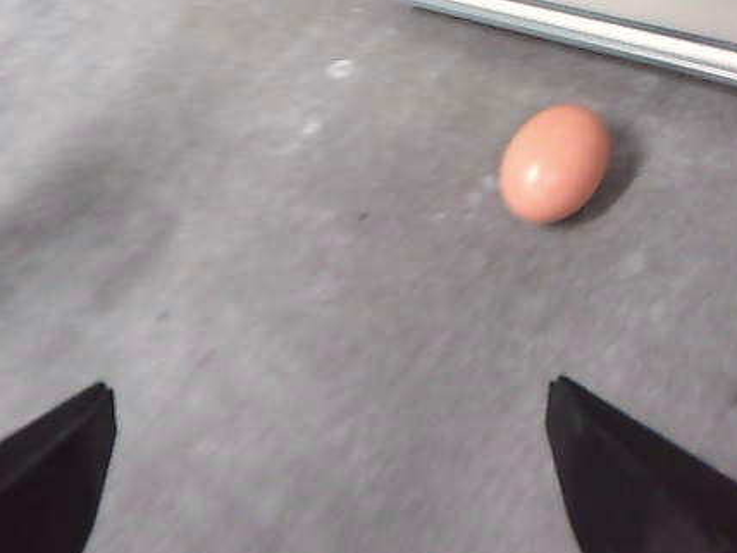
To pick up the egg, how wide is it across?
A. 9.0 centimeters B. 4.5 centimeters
B
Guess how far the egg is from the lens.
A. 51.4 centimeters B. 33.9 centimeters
B
